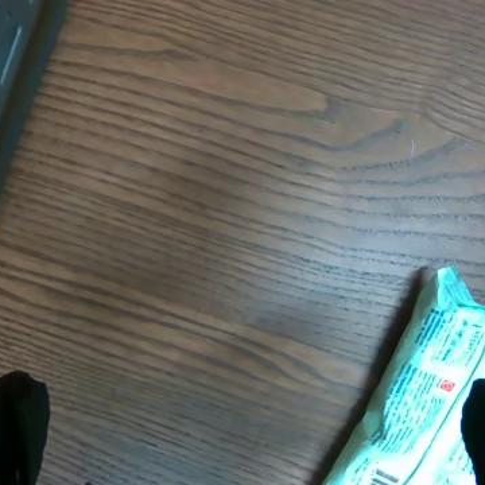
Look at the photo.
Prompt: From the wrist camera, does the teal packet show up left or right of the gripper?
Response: right

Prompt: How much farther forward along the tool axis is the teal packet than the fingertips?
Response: 7.6 cm

